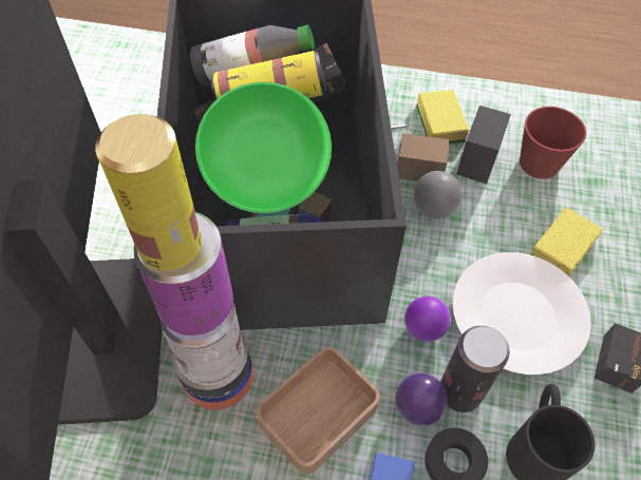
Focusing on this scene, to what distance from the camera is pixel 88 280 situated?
70.6 cm

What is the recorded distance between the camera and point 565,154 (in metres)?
0.900

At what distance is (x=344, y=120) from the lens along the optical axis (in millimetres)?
1018

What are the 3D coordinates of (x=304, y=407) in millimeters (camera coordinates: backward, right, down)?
(-763, -19, 199)

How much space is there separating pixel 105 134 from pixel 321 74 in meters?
0.385

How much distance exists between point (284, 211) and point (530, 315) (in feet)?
1.146

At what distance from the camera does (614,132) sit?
3.330 feet

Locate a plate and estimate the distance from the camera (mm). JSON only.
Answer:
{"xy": [525, 309], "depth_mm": 837}

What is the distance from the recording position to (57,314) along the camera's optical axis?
682mm

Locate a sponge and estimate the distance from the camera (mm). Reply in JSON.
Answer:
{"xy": [567, 241], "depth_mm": 868}

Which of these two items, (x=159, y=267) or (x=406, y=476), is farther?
(x=406, y=476)

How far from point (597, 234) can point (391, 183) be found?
36.5cm

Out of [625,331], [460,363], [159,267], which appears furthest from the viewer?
[625,331]

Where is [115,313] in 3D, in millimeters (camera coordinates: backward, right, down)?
(-807, -256, 92)

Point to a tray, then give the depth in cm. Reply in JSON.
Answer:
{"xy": [317, 409], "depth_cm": 76.2}

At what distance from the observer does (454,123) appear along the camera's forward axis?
3.225 feet

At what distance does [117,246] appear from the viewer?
2.915ft

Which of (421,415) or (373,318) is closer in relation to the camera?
(421,415)

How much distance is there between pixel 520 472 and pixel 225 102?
1.756 ft

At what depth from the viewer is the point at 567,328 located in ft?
2.677
